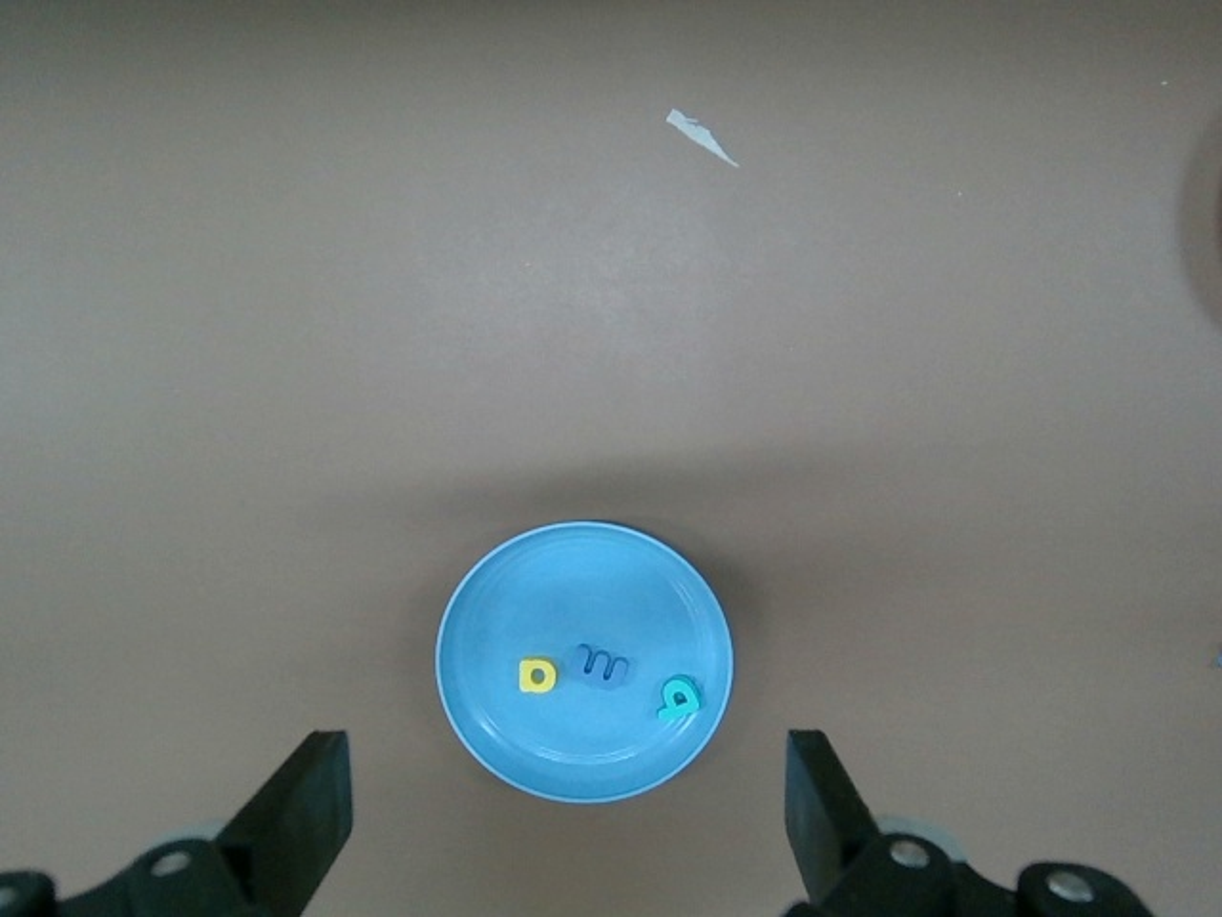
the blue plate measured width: 200 mm.
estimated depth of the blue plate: 511 mm.
